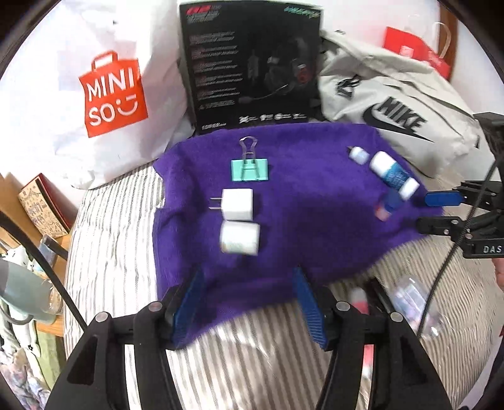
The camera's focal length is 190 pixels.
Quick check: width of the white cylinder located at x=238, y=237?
3.3 centimeters
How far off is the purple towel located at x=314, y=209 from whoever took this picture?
20.8 centimeters
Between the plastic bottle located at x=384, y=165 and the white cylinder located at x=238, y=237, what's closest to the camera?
the white cylinder
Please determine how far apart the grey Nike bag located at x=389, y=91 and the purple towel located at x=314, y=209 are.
27.0 centimeters
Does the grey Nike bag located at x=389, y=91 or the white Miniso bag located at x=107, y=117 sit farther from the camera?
the grey Nike bag
